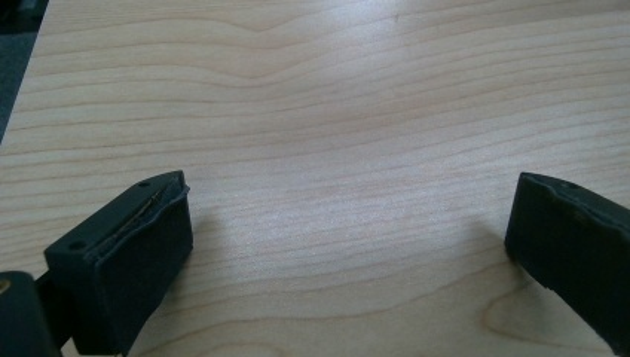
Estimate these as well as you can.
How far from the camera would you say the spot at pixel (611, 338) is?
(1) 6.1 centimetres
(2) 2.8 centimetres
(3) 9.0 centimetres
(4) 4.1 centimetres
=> 1
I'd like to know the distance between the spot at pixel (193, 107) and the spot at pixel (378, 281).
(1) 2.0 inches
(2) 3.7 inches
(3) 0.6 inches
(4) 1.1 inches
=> 2
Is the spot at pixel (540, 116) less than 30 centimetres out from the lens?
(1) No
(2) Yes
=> 2
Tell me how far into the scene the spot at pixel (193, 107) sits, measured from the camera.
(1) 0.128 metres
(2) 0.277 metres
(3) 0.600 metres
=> 1
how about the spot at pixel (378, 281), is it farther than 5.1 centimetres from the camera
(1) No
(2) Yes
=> 2
